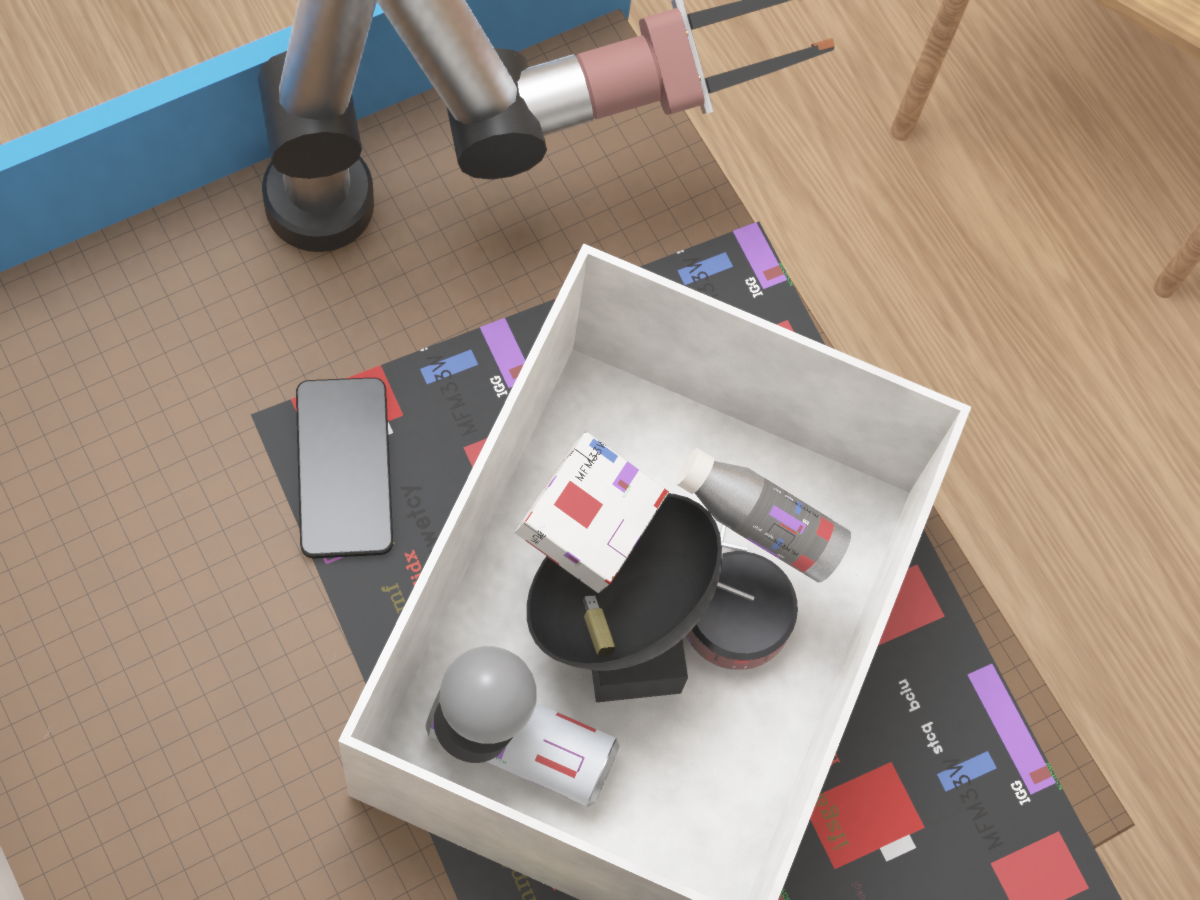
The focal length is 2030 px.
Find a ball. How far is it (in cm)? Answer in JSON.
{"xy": [488, 694], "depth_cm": 136.2}
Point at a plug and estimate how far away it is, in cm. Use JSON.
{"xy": [598, 627], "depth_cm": 144.3}
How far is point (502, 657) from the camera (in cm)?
137.9
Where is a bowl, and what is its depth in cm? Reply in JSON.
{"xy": [636, 595], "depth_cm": 147.5}
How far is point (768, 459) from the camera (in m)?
1.59
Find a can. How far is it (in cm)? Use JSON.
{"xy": [743, 620], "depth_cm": 150.6}
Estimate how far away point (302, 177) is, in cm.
152.8
